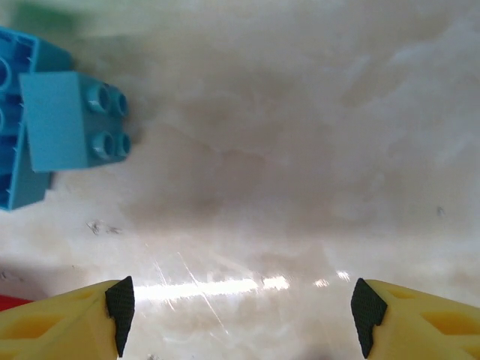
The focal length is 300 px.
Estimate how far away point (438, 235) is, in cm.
13.2
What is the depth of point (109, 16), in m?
0.12
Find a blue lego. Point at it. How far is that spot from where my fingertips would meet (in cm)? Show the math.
Where the fingertips would meet: pixel (242, 294), depth ~ 9.3 cm
Blue lego: pixel (76, 112), depth ~ 9.5 cm
Ahead = object depth - fingertip depth = 9.5 - 9.3 = 0.2 cm
Right of the fingertips ~ -5.4 cm
Down from the fingertips ~ -5.8 cm
Distance = sqrt(ahead**2 + right**2 + down**2) = sqrt(0.2**2 + (-5.4)**2 + (-5.8)**2) = 7.9 cm
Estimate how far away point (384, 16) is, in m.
0.12
